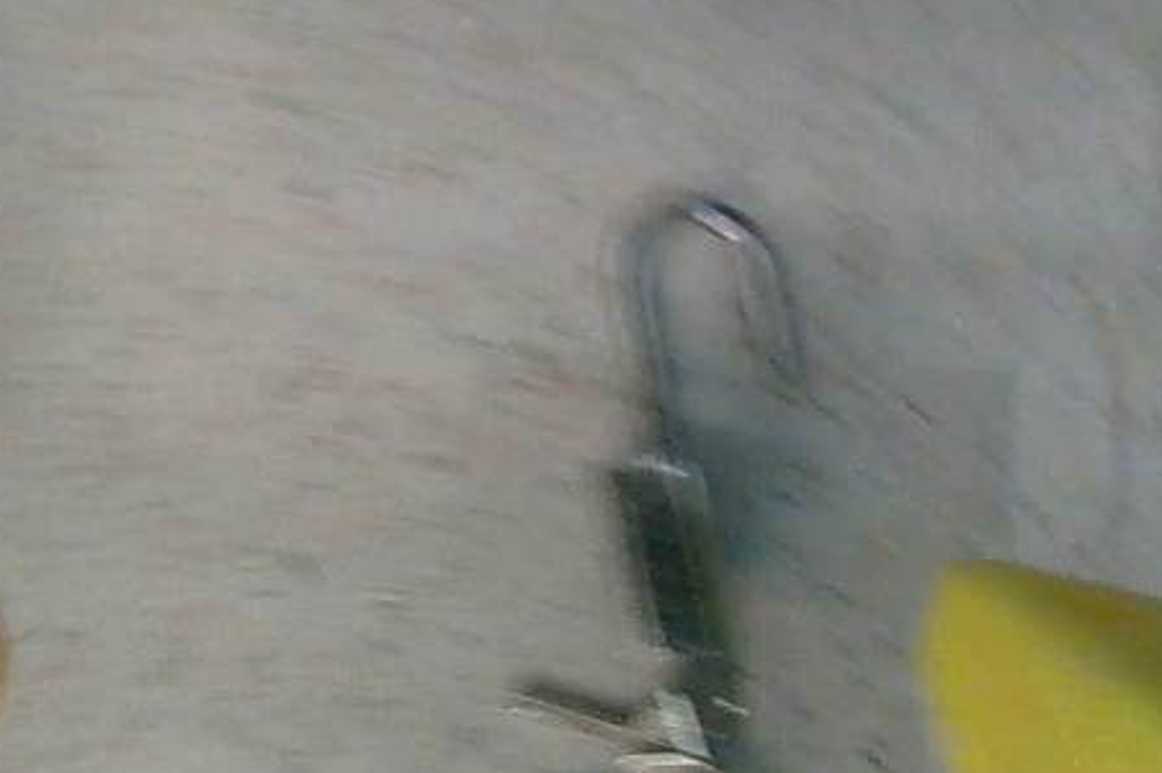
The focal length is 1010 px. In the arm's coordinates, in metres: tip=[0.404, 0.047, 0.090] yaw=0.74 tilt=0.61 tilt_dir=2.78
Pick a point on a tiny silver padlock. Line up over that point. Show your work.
Tiny silver padlock: pixel (678, 519)
Where the gripper would land: (595, 479)
Offset right in the picture ≈ 0.014 m
Offset up in the picture ≈ -0.005 m
Picture right, in the arm's axes = (cos(yaw), sin(yaw)) = (cos(0.74), sin(0.74)) = (0.738, 0.674)
Picture up, in the arm's axes = (-sin(yaw), cos(yaw)) = (-0.674, 0.738)
Move = offset right × picture right + offset up × picture up = 0.014 × (0.738, 0.674) + (-0.005) × (-0.674, 0.738) = (0.014, 0.006) m
Target = tip + move = (0.404, 0.047) + (0.014, 0.006) = (0.418, 0.053) m
Length of the move = √(0.014² + 0.006²) = 0.015 m
Lined up to begin with (within 0.02 m)? 0.015 < 0.02, so yes
